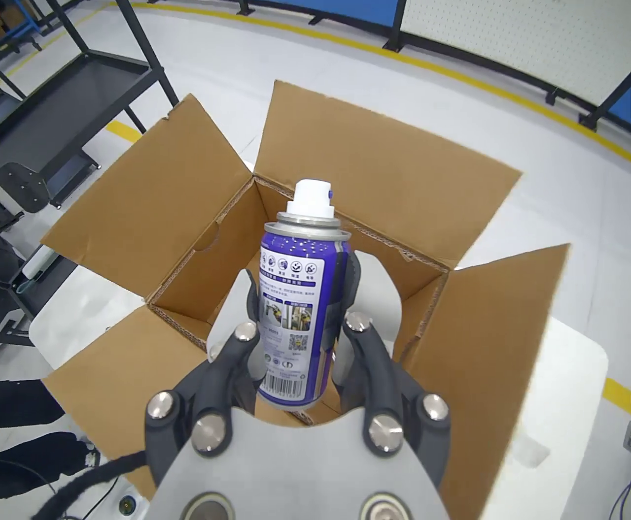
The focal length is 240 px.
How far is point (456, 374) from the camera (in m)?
0.187
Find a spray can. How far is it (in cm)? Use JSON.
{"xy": [300, 301], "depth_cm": 9.9}
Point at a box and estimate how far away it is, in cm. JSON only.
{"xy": [374, 161], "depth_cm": 27.7}
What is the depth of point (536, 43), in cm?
129.2
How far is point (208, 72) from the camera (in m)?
1.711
